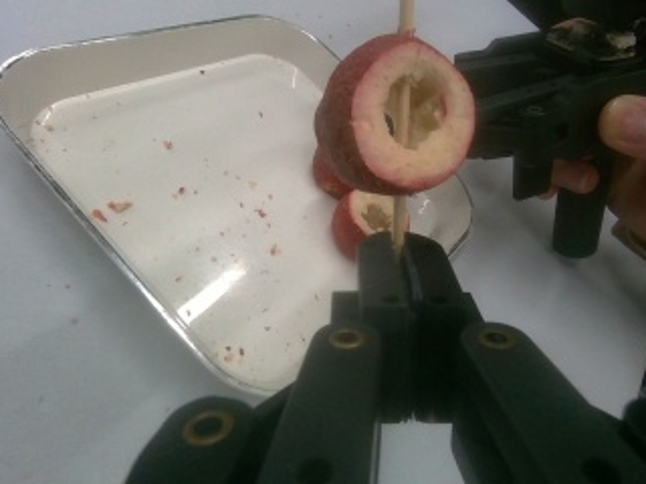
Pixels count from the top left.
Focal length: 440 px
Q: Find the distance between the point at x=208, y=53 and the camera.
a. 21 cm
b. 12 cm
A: a.
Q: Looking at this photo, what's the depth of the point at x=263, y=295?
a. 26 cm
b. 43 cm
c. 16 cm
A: c.
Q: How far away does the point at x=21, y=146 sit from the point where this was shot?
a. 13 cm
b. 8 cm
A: a.
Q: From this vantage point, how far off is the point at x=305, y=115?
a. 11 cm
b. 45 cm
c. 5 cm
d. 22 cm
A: d.
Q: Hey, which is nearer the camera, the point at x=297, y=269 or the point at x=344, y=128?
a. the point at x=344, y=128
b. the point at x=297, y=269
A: a.
